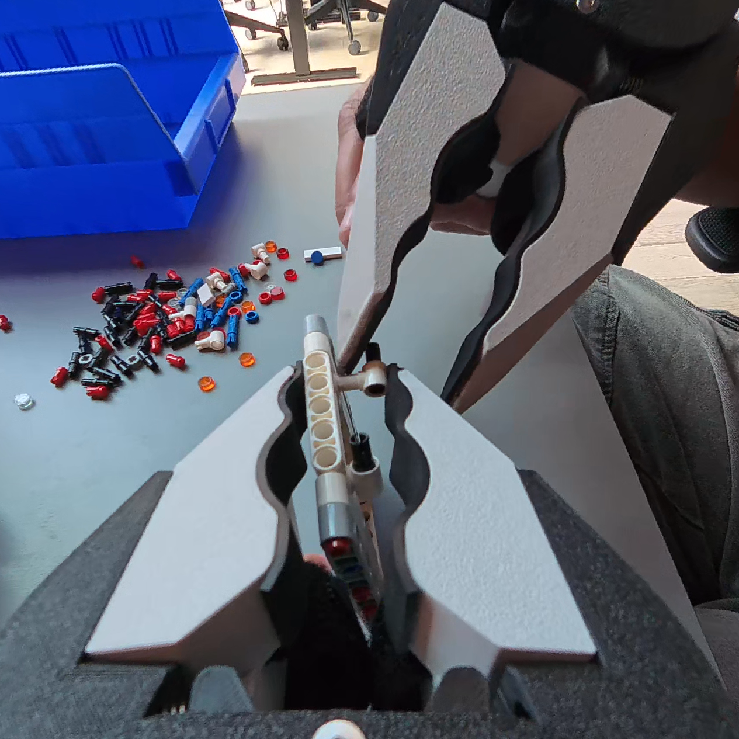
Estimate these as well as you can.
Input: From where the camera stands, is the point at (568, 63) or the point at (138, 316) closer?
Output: point at (568, 63)
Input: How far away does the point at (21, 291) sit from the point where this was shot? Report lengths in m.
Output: 0.308
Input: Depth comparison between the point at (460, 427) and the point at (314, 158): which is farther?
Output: point at (314, 158)
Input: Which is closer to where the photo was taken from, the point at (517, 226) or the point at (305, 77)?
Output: point at (517, 226)
